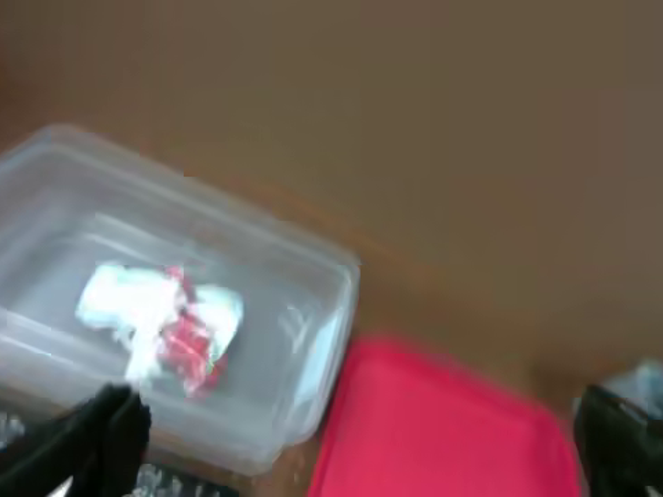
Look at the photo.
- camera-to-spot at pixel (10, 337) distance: 0.356 meters
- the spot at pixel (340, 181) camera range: 0.579 meters
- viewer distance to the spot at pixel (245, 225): 0.435 meters
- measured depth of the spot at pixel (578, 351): 0.636 meters
